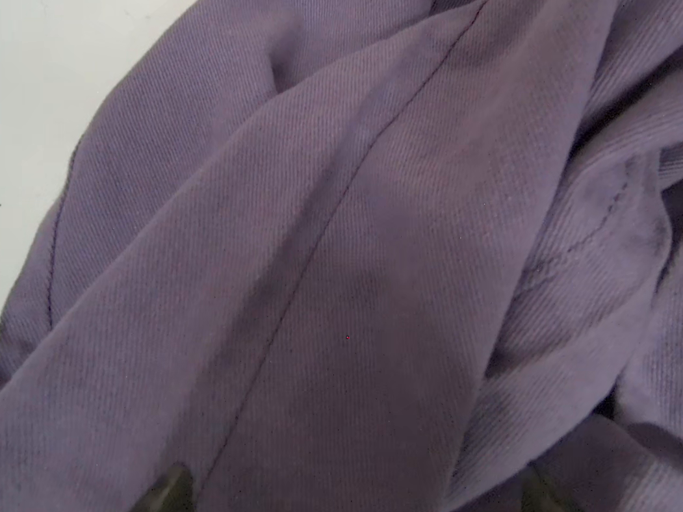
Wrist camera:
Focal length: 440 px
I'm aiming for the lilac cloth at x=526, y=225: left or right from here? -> right
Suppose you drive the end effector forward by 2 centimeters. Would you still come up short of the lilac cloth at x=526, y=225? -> yes
